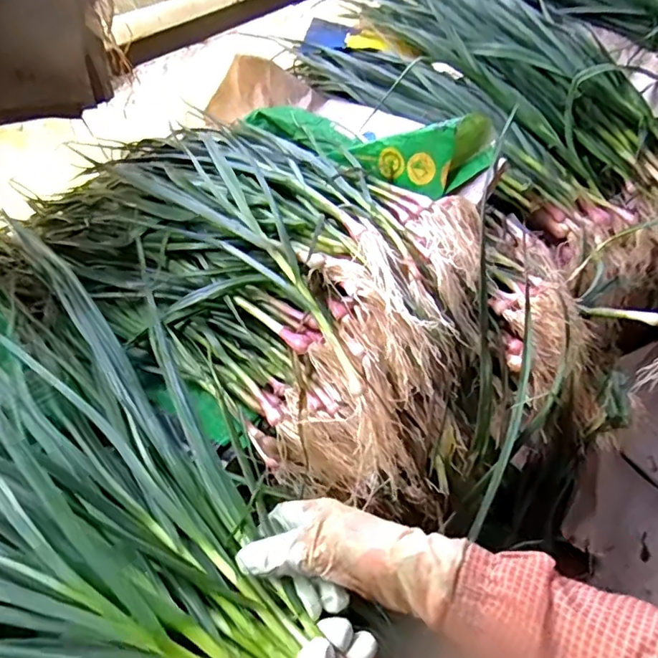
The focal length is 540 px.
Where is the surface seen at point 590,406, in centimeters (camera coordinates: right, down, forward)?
(25.3, 7.5, 52.6)

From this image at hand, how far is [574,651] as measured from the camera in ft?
0.993

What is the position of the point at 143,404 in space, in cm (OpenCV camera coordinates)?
(-16.2, 6.6, 47.4)

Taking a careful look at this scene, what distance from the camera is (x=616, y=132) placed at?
2.317 ft

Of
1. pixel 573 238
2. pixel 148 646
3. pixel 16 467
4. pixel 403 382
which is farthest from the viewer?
pixel 573 238

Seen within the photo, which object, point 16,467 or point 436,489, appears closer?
point 16,467

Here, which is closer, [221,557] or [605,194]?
[221,557]

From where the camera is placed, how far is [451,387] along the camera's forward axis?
489 mm

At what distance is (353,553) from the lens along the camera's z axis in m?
0.359

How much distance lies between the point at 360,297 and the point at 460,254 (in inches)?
4.68

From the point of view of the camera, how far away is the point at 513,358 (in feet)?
1.701

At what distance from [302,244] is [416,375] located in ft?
0.542

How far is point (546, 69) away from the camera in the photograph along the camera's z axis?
0.716 m

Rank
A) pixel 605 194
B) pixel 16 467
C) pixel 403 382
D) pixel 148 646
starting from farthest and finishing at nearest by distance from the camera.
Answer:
pixel 605 194
pixel 403 382
pixel 16 467
pixel 148 646

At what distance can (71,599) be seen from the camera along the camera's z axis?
35.1 cm

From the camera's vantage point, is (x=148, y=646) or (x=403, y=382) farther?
(x=403, y=382)

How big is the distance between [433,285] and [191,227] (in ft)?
0.847

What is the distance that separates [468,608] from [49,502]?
28.5 centimetres

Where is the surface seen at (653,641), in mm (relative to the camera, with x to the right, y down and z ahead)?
(176, 170, 295)

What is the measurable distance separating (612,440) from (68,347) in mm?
561

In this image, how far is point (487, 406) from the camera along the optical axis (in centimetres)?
51.2

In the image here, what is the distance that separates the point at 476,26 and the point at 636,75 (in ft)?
0.732

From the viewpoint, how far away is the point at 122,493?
41.6 centimetres
